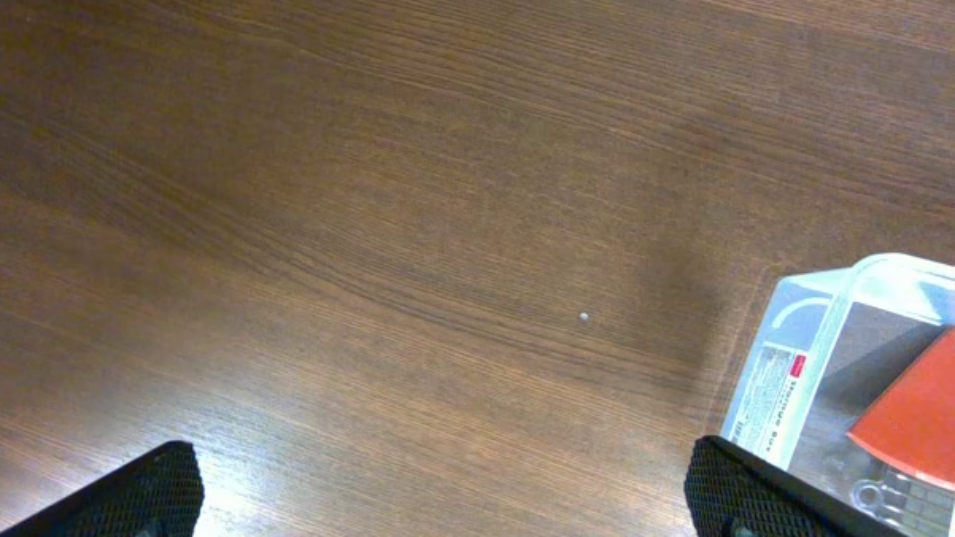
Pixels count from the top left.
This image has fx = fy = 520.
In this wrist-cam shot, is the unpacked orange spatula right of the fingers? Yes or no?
Yes.

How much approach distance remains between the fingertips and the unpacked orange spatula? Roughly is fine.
17cm.

